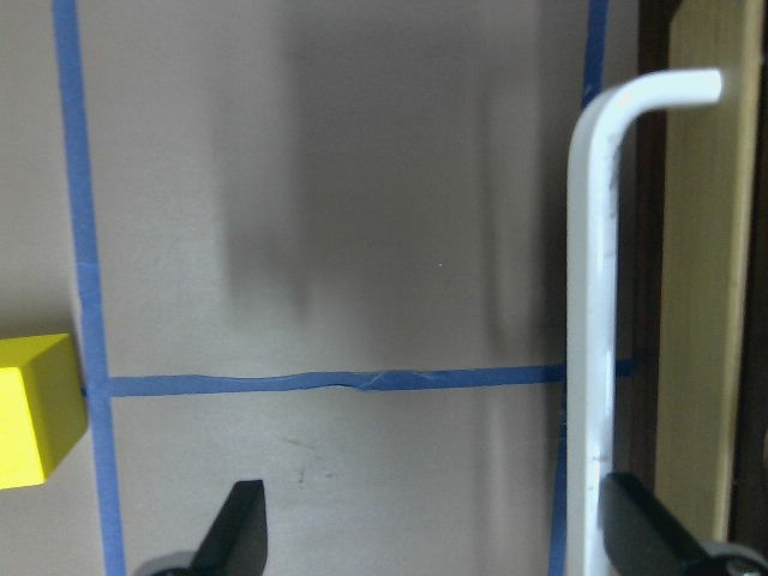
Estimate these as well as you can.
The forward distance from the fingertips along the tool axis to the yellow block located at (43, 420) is 7 cm.
